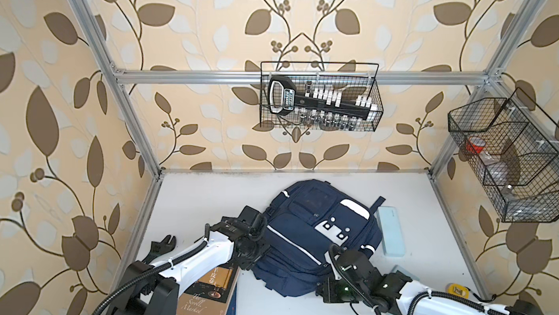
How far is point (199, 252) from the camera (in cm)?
55.2
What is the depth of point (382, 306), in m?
0.605
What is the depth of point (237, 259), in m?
0.816
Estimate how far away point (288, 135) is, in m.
1.134
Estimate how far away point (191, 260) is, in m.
0.530
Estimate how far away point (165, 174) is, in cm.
124.4
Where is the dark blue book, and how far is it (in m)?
(231, 310), 0.851 m
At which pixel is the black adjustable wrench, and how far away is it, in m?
(167, 245), 0.999 m
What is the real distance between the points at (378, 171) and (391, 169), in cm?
5.5
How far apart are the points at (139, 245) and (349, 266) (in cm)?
74.8
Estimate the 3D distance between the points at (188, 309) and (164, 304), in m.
0.431
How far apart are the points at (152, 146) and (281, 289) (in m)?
0.777
